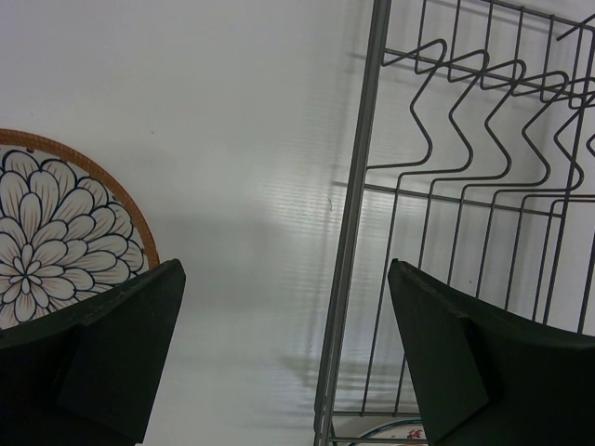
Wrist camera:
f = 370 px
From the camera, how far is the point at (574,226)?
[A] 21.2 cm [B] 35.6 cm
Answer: [B]
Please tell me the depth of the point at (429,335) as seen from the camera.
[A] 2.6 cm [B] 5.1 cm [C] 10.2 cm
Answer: [C]
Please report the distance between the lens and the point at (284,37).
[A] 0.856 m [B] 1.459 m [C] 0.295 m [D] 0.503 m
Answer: [C]
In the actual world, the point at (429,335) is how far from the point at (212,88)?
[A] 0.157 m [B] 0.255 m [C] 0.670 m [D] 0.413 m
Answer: [B]
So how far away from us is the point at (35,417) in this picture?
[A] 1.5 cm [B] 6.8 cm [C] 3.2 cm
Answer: [B]
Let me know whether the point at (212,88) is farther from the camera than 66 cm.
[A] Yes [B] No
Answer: [B]
